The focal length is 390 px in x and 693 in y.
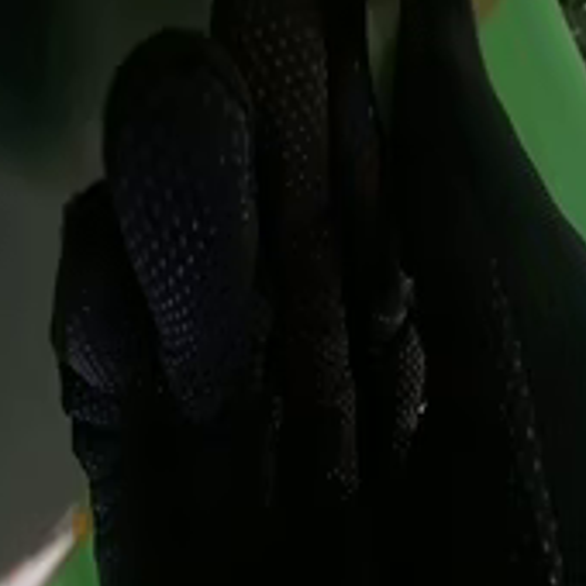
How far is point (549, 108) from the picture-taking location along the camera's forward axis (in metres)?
1.098

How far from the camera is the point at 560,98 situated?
3.608 feet

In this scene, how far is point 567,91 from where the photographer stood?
1101 mm

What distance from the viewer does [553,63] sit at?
110.7 cm

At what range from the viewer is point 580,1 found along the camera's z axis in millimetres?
2227

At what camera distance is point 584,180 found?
1.079 m

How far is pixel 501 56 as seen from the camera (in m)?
1.109

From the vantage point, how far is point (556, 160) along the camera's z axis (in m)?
1.087

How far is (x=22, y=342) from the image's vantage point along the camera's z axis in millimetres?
160
